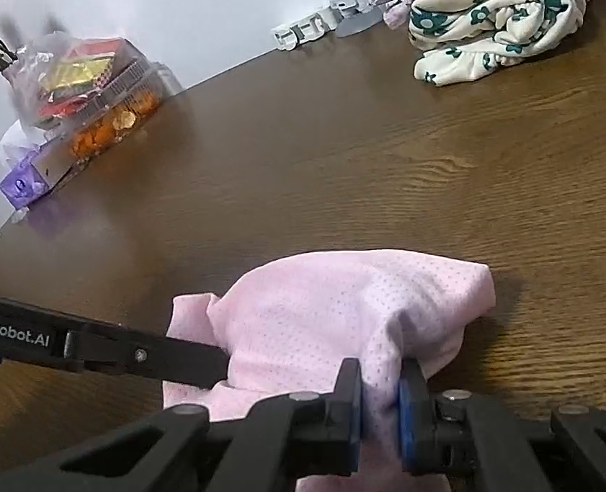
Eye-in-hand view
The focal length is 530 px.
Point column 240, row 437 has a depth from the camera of 82mm.
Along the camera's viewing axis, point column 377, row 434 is 123mm out.
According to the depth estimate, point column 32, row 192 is 916mm from the camera.
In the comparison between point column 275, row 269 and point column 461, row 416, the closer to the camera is point column 461, row 416.
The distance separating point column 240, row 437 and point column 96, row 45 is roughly 936mm.
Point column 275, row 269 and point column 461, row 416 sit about 117mm from each other.
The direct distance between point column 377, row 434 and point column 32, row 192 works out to 962mm.
